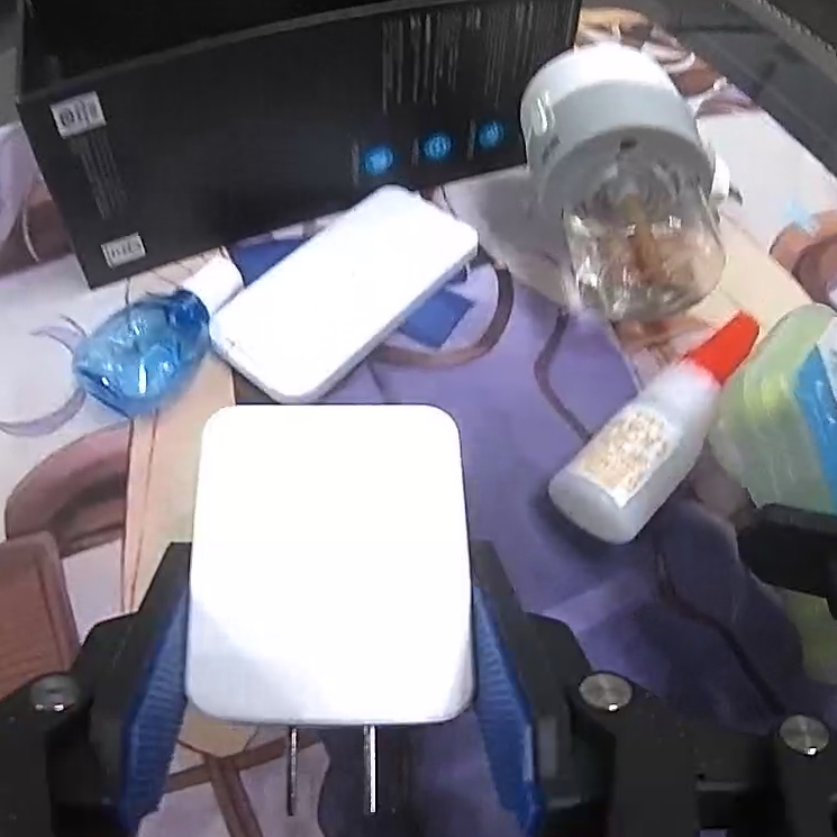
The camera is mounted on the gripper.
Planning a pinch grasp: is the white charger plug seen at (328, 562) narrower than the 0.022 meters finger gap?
no
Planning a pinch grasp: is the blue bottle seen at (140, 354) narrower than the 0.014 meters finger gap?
no
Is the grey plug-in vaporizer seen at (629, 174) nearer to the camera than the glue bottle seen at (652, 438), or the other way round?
The glue bottle, by the look of it.
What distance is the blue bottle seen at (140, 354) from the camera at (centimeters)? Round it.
The depth is 18 centimeters.
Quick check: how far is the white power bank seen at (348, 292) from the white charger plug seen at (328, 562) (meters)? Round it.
Roughly 0.10 meters.
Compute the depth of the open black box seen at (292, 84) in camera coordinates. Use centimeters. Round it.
About 18 centimeters from the camera.
